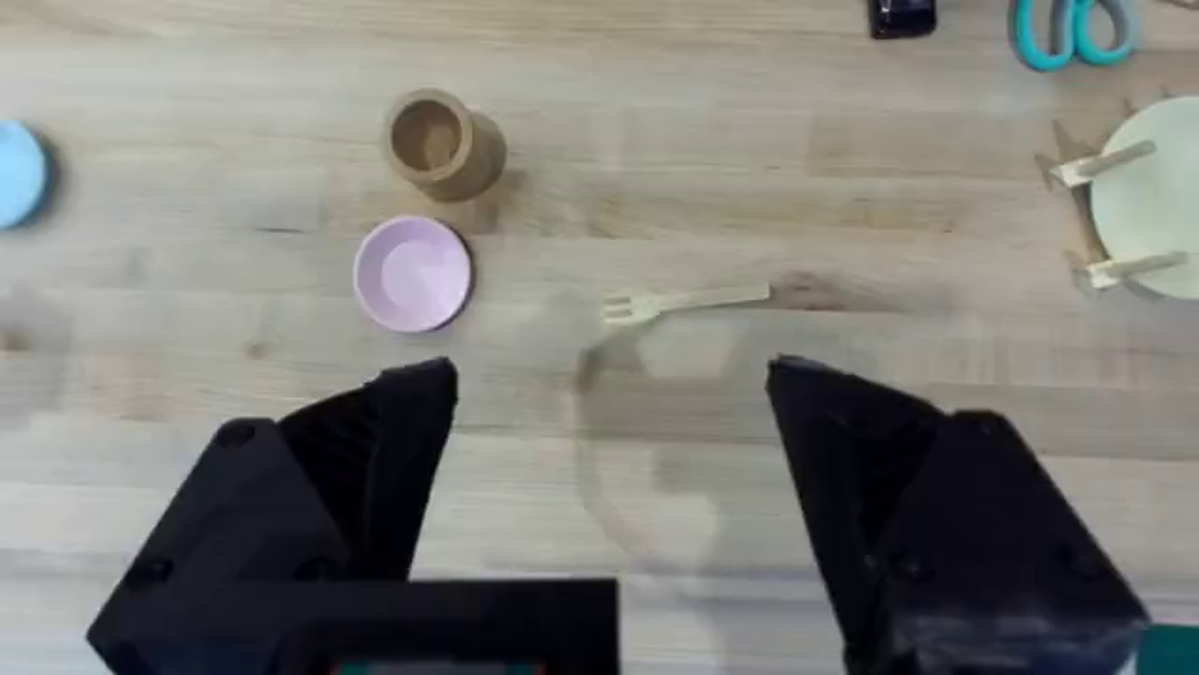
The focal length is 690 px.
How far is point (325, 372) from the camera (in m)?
0.474
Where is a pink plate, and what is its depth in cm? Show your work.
Pixel: (414, 276)
Opposite edges: (353, 274), (473, 274)
Size in the image = 473 - 353 = 120 px
Actual size ~ 8.2 cm
Distance from the camera = focal length * actual size / size in the image = 690 * 8.2 / 120 = 47.1 cm
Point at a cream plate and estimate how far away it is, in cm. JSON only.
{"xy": [1158, 224], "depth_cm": 40.7}
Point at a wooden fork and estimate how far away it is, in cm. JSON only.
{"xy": [684, 302], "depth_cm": 46.2}
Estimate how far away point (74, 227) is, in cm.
48.7
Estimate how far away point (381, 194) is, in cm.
47.8
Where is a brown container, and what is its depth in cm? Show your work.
Pixel: (444, 145)
Opposite edges: (392, 113), (495, 181)
Size in the image = sqrt((495 - 392)**2 + (181 - 113)**2) = 123 px
Actual size ~ 7.7 cm
Distance from the camera = focal length * actual size / size in the image = 690 * 7.7 / 123 = 43.2 cm
